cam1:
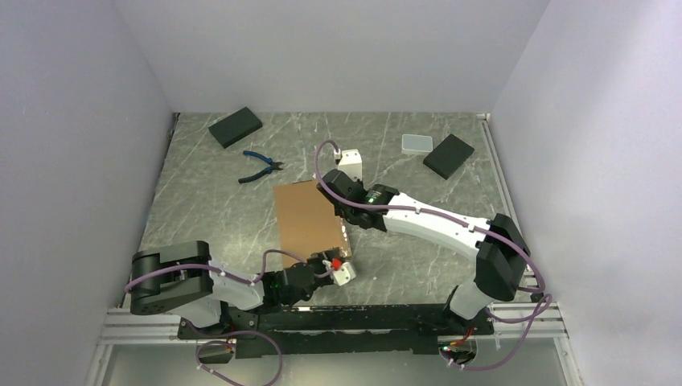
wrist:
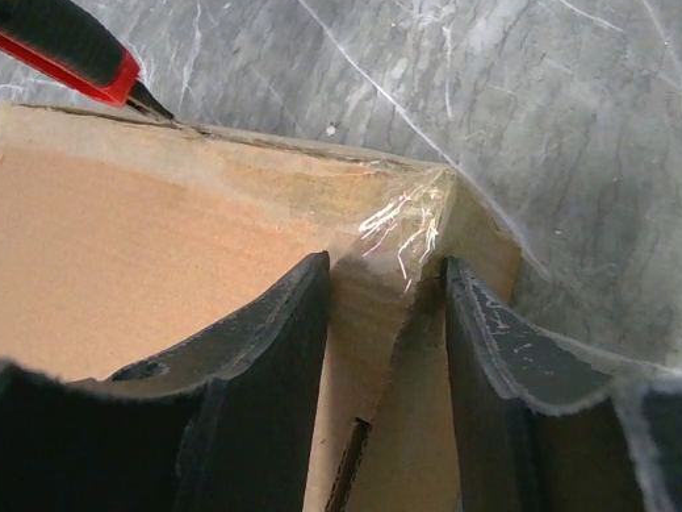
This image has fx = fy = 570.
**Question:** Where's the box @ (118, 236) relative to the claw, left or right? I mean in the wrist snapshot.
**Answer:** Left

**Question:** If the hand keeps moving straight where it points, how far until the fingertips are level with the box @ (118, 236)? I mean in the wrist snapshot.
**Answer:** Roughly 34 mm

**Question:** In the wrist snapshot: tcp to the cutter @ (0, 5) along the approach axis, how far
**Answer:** Roughly 40 mm

